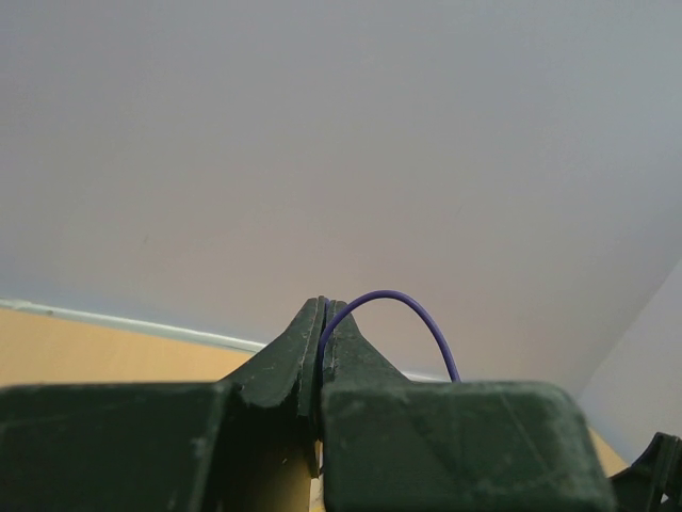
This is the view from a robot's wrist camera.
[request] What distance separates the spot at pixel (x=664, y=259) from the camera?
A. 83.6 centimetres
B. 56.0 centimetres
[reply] A
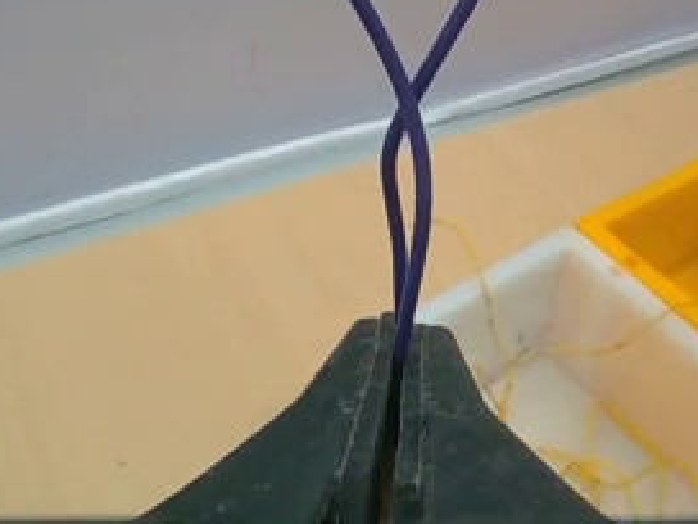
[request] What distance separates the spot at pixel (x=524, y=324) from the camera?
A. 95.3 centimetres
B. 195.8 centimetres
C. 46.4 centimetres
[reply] C
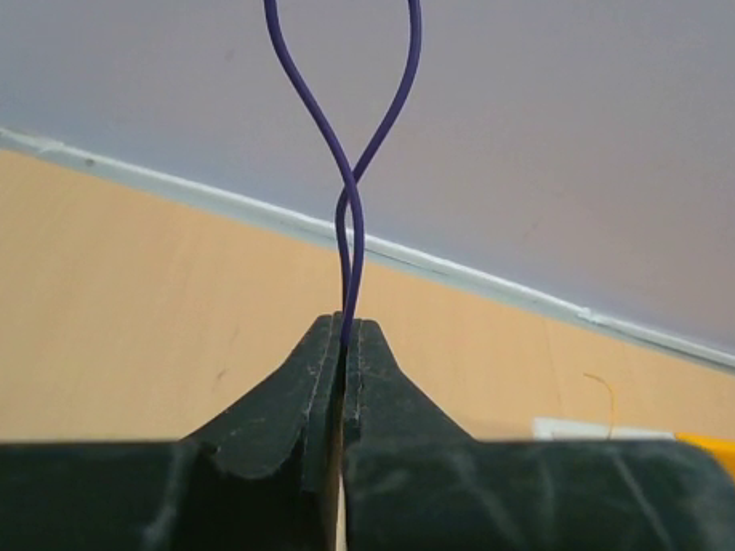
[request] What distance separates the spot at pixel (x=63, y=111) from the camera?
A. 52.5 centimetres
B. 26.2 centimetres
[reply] A
